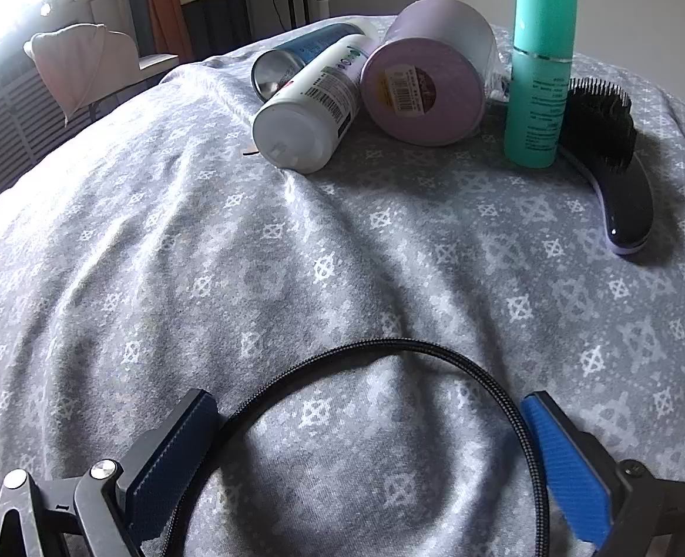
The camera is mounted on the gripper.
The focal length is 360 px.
**Question:** is the camera less than 500 millimetres away from the blue can at pixel column 293, row 59
Write 1 for yes and 0 for no.
**Answer:** 1

**Question:** For the log: distance between the purple round box at pixel column 428, row 77 and the white bottle at pixel column 310, row 112? Report lengths in mm.
**Answer:** approx. 66 millimetres

**Question:** What is the distance between the black hairbrush at pixel column 613, row 159 and the point at column 648, row 184, measured point to point? Report lengths in mm.
**Answer:** approx. 26 millimetres

**Question:** Estimate the distance between the camera and the point at column 335, row 346. Report lengths in mm.
**Answer:** approx. 116 millimetres

**Question:** Work out how far the teal bottle at pixel column 539, row 70 is from the camera's viewpoint. Report lengths in mm.
**Answer:** approx. 144 millimetres

**Question:** Please report the distance between the lens and the black hairbrush at pixel column 613, row 159. Report lengths in mm.
**Answer:** approx. 154 millimetres

**Question:** Estimate how far from the lens the purple round box at pixel column 428, row 77 is. Report lengths in mm.
**Answer:** approx. 165 millimetres

